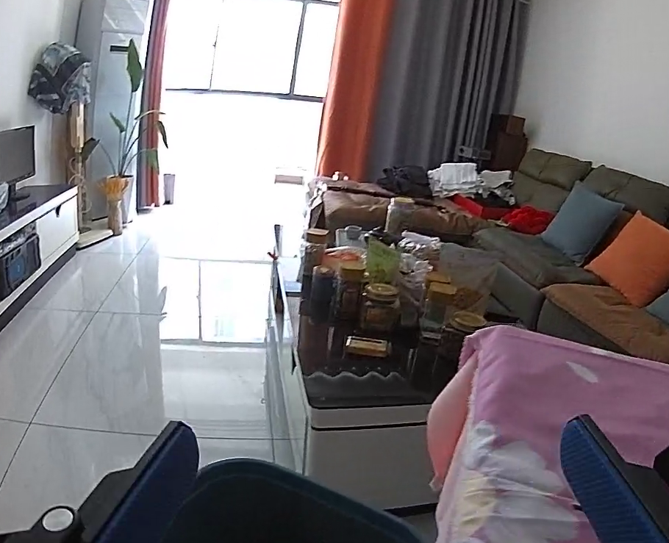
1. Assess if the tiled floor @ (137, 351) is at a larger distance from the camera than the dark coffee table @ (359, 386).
yep
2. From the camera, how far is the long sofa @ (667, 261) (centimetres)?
About 148.0 centimetres from the camera.
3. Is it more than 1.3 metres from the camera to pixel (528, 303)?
yep
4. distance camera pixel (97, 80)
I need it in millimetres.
I'd say 2496 millimetres.
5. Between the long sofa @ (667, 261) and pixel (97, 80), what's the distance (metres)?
roughly 3.336 metres
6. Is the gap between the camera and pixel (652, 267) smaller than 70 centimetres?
nope
